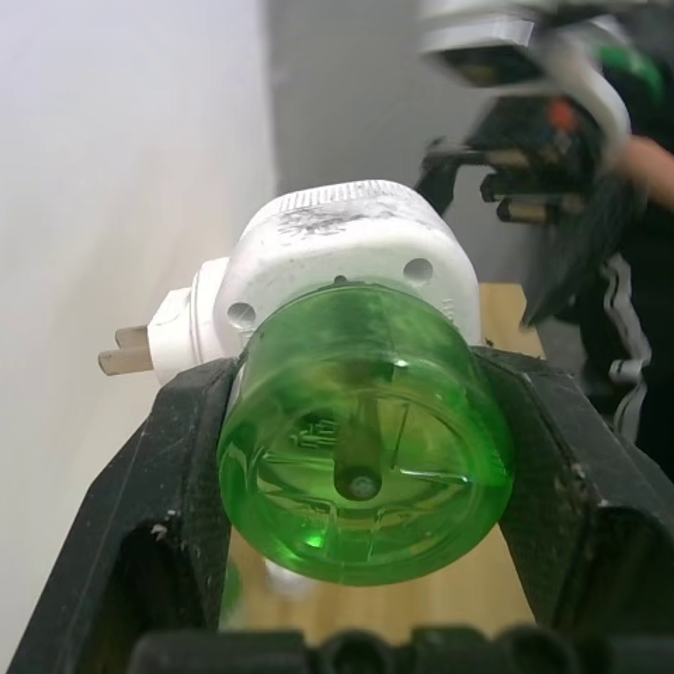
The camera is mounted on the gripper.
- To grasp the translucent green plastic bottle, what opening width is needed? Report lengths in mm. No need to be exact.
- around 40 mm
- What's the distance from my viewpoint to the translucent green plastic bottle? Report lengths in mm. No need to be exact.
- around 77 mm
